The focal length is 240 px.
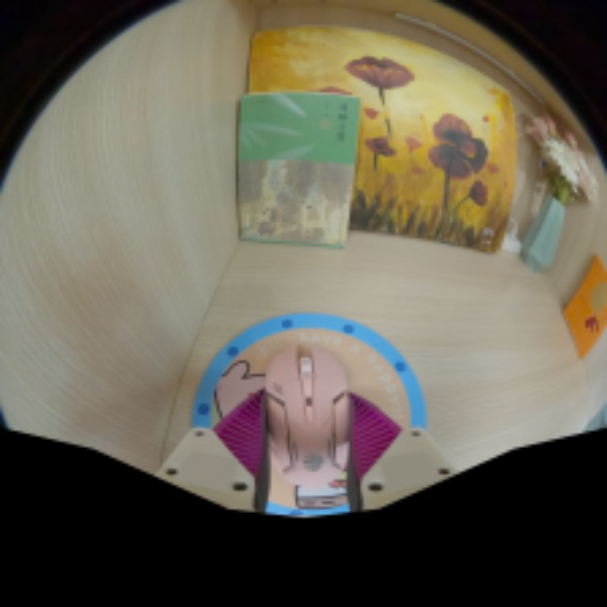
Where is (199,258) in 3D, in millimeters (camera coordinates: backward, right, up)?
(-242, -116, 49)

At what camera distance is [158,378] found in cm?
17.1

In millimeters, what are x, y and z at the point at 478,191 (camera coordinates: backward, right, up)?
(-294, 308, 197)

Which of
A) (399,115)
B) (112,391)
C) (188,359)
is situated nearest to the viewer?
(112,391)

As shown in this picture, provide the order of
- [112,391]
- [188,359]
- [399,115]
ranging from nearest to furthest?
1. [112,391]
2. [188,359]
3. [399,115]

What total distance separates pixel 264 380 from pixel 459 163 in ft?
1.411

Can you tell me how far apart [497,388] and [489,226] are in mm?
309

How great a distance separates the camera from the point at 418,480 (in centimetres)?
5.9

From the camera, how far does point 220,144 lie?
0.768 feet

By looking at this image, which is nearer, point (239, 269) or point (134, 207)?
point (134, 207)

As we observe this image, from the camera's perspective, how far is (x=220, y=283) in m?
0.304

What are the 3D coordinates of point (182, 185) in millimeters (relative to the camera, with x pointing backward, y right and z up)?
(-181, -114, 110)

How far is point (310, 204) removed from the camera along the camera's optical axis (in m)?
0.320

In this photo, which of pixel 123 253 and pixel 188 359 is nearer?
pixel 123 253

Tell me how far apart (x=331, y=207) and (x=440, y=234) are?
207 millimetres

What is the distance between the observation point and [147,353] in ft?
0.518

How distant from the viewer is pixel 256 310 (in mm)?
273

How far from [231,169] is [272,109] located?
0.106m

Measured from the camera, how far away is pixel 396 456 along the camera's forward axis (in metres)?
0.077

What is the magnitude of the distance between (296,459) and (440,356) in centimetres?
18.7

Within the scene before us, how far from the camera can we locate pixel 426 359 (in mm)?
226

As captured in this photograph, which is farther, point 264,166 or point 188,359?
point 264,166

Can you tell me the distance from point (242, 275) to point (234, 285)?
0.073ft
